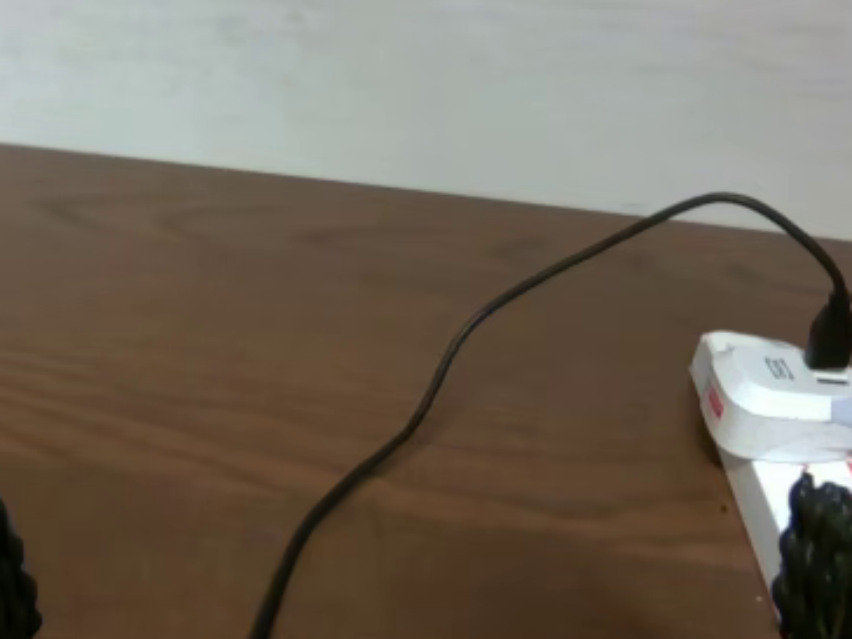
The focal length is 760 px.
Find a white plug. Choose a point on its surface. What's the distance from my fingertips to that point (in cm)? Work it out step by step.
Where the fingertips would meet: pixel (386, 579), depth ≈ 9.5 cm
White plug: pixel (787, 413), depth ≈ 31.1 cm
Ahead = object depth - fingertip depth = 31.1 - 9.5 = 21.6 cm
Right of the fingertips ≈ 16.4 cm
Down from the fingertips ≈ 1.1 cm
Distance = √(ahead² + right² + down²) = √(21.6² + 16.4² + 1.1²) = 27.1 cm
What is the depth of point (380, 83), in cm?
58.4
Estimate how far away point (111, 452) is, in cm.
34.1
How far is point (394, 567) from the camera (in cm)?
29.6
